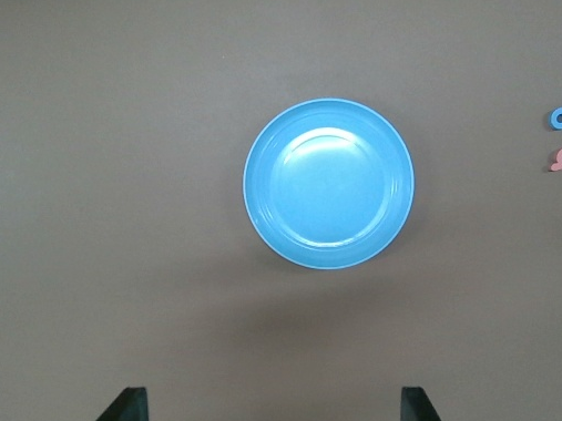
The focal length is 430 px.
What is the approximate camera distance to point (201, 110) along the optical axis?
0.516 m

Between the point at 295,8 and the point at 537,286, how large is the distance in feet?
1.478

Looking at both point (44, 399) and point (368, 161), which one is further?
point (44, 399)

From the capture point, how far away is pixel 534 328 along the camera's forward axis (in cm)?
52.9

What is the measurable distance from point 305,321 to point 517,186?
311 mm

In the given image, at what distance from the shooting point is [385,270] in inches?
20.82

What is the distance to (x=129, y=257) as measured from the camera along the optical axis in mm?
539

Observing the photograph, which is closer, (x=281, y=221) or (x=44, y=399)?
(x=281, y=221)

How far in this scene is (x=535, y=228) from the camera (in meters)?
0.517

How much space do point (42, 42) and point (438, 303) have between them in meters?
0.566

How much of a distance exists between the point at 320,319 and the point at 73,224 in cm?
32.7

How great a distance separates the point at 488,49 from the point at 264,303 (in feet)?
1.328

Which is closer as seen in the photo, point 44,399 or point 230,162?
point 230,162

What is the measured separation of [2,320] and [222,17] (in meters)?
0.463

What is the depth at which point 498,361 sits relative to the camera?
53.6 cm

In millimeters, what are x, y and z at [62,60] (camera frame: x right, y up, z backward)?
(-251, 173, -516)

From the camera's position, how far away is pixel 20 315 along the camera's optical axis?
21.70 inches

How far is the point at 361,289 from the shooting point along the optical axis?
0.532 meters

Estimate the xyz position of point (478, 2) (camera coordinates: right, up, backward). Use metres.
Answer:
(0.227, 0.238, -0.492)

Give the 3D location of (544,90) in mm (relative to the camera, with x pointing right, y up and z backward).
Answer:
(314, 143, -500)

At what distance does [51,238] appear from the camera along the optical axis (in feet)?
1.770
